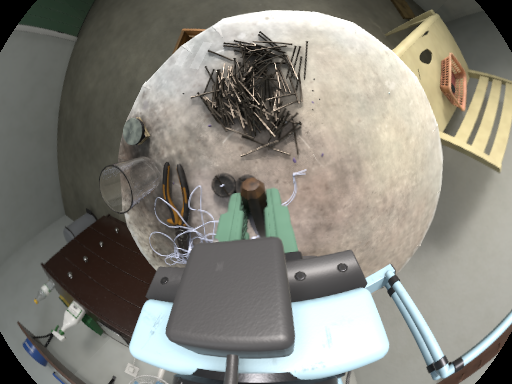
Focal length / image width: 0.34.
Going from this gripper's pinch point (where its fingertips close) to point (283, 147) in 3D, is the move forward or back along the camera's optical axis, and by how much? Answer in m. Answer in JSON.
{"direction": "forward", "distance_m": 0.114}

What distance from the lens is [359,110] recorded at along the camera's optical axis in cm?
24.3

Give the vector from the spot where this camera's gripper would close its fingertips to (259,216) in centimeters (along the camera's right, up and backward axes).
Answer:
(0.2, -1.0, 0.9)

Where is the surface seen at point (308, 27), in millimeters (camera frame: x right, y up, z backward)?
(88, 277, -194)

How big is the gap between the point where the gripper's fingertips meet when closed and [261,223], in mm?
19

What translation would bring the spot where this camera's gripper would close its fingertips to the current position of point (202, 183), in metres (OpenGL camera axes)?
(-0.094, 0.026, -0.139)

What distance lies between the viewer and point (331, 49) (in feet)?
0.68

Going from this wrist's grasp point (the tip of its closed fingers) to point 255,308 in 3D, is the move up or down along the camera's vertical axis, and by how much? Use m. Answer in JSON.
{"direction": "down", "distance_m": 0.016}

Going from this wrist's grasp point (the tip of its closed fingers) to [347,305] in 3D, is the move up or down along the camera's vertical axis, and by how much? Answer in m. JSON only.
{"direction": "down", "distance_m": 0.028}

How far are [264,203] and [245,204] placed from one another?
0.050ft

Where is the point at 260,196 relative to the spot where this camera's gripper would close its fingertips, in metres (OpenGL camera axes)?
(0.003, 0.007, 0.025)

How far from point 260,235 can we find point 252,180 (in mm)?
71

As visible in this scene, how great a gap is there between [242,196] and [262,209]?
0.02m

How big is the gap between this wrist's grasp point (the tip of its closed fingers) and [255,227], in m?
0.02

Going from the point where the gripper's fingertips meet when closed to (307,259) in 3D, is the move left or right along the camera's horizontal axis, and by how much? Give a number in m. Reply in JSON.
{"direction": "right", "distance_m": 0.021}

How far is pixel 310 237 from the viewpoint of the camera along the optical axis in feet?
1.08

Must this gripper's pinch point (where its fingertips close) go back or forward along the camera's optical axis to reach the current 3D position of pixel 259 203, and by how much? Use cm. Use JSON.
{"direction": "back", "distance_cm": 2.2}

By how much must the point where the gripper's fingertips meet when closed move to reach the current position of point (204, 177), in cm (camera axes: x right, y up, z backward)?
(-8.9, 3.6, -13.5)

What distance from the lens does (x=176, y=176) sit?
0.29 metres

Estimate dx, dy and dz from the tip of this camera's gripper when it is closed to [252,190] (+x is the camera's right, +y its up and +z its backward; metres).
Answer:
(-0.003, 0.012, 0.029)
